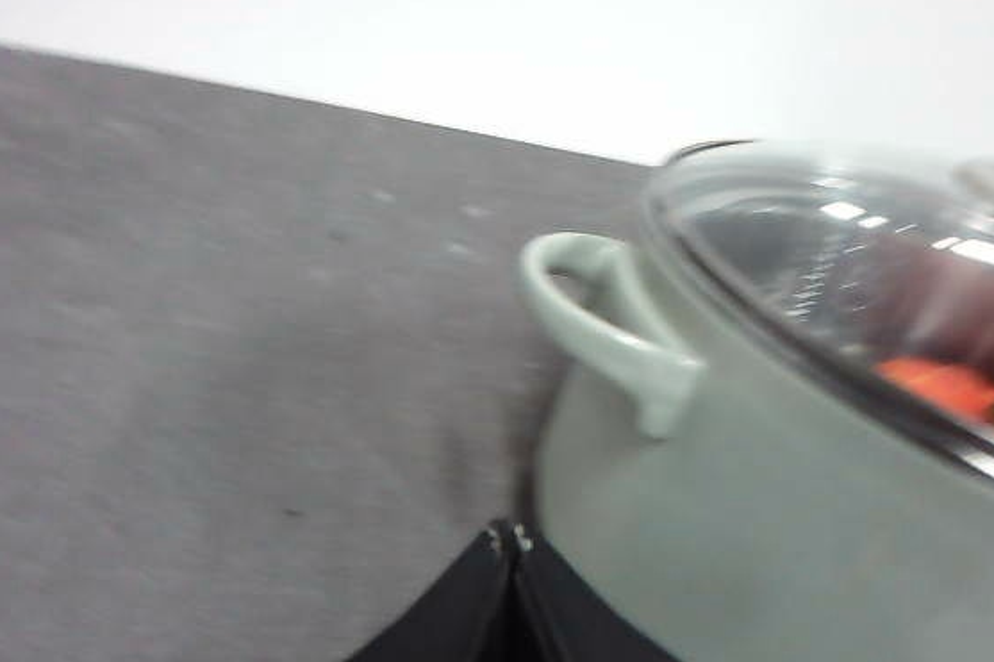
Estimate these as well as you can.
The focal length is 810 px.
**Where does the lid at (969, 289) sit laterally compared with the fingertips?**
The off-center distance of the lid at (969, 289) from the gripper centerline is 17.6 cm to the right.

**How far to go forward till I'm level with the lid at (969, 289)?**
Along the gripper's pointing direction, the lid at (969, 289) lies ahead of the fingertips by 19.0 cm.

